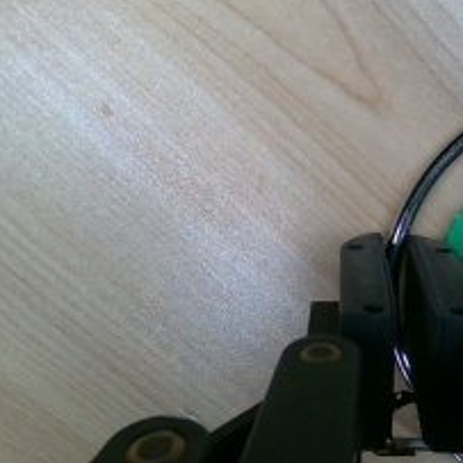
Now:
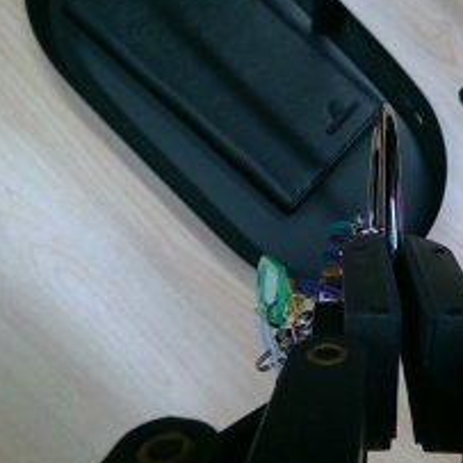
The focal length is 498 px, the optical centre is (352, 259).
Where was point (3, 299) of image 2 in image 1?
out of view
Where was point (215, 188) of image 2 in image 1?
out of view
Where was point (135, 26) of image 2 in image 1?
out of view
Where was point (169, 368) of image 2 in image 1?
out of view
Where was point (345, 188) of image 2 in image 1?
out of view
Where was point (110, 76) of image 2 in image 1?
out of view
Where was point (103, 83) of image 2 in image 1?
out of view
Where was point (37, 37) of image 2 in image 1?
out of view
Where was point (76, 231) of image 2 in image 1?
out of view
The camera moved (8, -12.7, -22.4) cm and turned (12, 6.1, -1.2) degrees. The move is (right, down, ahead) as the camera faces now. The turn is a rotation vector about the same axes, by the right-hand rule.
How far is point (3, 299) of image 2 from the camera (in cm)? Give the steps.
Same point in image 1: out of view, so can't triangulate
Depth by eye ~ 31.5 cm
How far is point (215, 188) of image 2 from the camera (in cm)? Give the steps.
Same point in image 1: out of view, so can't triangulate
Depth by eye ~ 32.5 cm
